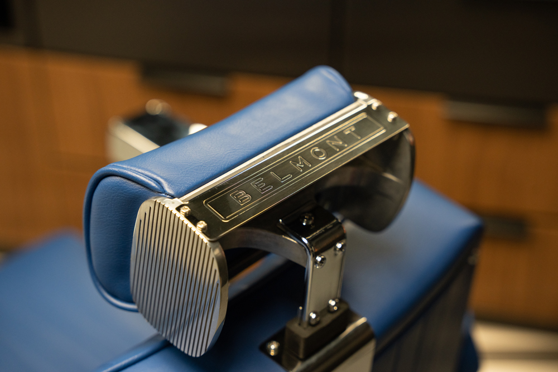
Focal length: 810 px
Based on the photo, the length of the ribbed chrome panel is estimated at 12.3 cm.
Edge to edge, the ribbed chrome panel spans 7.3 cm.
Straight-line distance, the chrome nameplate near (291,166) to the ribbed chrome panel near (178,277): 12.3 cm.
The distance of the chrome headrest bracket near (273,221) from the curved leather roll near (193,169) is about 7.7 cm.
